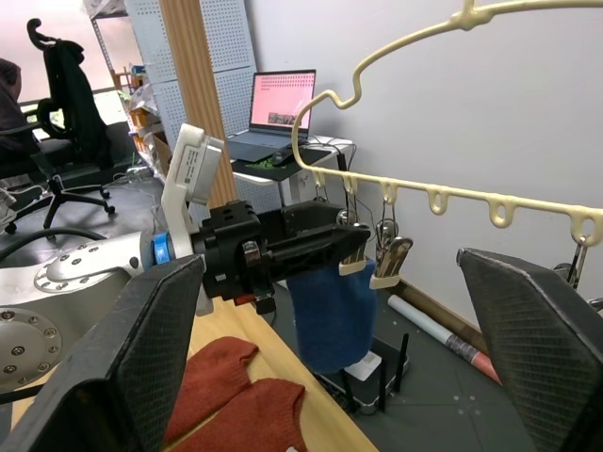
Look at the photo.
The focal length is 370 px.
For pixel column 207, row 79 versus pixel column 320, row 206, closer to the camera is pixel column 320, row 206.
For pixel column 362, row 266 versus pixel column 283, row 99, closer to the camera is pixel column 362, row 266.
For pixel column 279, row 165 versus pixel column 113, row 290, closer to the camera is pixel column 113, row 290.
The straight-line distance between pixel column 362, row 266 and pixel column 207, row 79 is 340 millimetres.
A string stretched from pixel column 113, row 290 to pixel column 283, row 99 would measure 1223 millimetres.
